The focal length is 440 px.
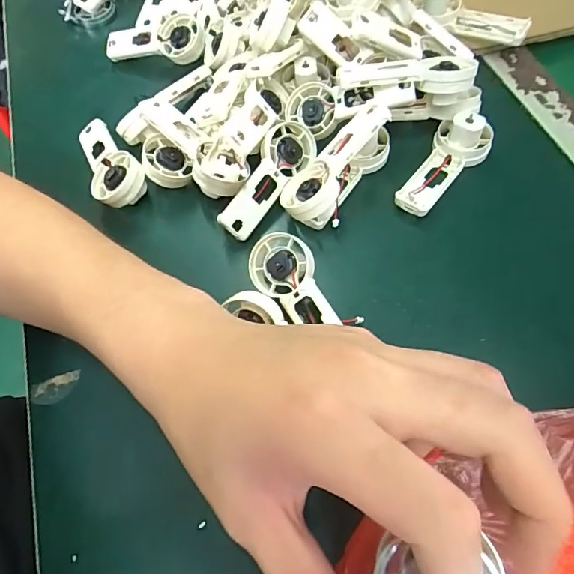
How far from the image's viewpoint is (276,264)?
0.27 metres

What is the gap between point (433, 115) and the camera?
328 millimetres

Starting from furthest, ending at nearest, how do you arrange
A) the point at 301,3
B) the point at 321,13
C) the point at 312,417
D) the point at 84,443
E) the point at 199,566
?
the point at 301,3, the point at 321,13, the point at 84,443, the point at 199,566, the point at 312,417

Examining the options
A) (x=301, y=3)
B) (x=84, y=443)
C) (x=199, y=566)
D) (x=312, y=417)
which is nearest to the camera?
(x=312, y=417)

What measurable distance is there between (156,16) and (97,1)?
0.08 metres

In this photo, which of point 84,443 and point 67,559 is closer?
point 67,559

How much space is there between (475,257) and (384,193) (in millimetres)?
85

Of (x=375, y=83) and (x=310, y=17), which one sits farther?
(x=310, y=17)

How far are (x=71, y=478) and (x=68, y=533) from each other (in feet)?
0.09

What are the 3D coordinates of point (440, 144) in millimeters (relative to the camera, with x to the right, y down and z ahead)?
(111, -104, 320)

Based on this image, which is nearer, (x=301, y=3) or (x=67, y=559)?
(x=67, y=559)

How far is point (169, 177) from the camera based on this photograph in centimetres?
31.7

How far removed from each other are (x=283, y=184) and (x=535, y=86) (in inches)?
8.82

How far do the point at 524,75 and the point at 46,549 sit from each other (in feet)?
1.53

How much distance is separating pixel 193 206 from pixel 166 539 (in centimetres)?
21.8

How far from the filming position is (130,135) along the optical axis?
1.123 feet

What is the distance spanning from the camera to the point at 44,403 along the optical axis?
10.66 inches

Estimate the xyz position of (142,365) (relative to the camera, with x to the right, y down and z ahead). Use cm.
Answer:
(-5.7, 3.1, 17.5)

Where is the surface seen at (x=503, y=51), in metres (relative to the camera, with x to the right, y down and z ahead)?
(0.184, -0.200, 0.374)

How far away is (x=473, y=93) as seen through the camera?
1.049 ft

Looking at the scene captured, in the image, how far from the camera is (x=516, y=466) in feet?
0.41

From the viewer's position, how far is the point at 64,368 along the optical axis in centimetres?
27.8

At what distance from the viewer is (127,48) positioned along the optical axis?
407 mm
